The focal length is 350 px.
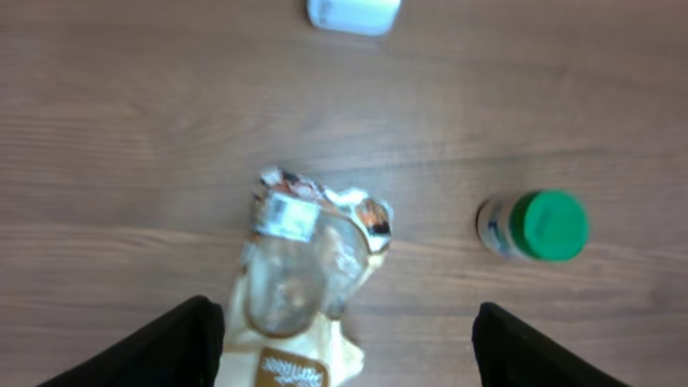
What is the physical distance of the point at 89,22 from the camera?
0.348 metres

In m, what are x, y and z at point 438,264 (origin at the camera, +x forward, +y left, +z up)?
(0.382, -0.101, -0.077)

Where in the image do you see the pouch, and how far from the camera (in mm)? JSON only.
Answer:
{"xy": [306, 268], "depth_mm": 322}

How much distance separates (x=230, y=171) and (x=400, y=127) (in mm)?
188

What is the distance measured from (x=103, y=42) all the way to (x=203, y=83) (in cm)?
10.5

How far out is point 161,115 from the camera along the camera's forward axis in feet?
1.152

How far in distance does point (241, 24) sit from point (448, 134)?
0.843 feet

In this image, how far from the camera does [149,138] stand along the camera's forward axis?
34.7 centimetres

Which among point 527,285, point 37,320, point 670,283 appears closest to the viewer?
point 37,320

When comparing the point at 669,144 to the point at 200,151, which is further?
the point at 669,144

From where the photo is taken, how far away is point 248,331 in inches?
12.82

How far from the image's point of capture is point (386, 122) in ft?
1.267

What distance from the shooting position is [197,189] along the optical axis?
0.350 metres

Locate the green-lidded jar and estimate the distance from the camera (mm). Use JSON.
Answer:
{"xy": [534, 225], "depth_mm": 311}

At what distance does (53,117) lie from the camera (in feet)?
1.100

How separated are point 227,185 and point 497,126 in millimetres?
310

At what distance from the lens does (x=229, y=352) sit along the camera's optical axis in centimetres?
32.2

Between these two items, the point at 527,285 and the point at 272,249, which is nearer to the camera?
the point at 272,249

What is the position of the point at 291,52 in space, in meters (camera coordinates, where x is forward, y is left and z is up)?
(0.377, 0.058, 0.154)

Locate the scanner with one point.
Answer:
[353,13]
